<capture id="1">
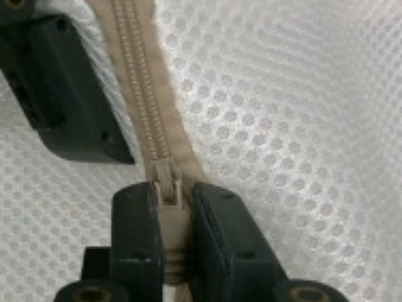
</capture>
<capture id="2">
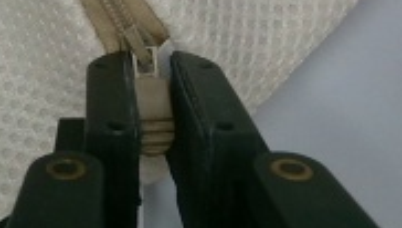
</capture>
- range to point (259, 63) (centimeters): 10.5
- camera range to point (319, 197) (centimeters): 6.7
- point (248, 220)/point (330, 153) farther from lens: point (330, 153)
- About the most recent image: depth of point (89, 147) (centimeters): 7.2
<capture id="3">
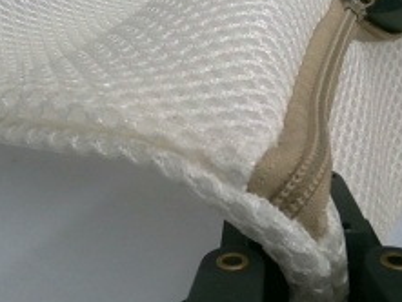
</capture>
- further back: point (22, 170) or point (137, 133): point (22, 170)
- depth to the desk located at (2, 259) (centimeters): 11.4
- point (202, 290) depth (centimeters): 5.8
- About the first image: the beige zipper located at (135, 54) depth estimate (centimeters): 11.8
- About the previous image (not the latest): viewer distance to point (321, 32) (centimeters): 11.4
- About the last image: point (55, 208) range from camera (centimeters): 12.5
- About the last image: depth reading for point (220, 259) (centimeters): 6.6
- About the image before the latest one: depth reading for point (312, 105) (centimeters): 12.9
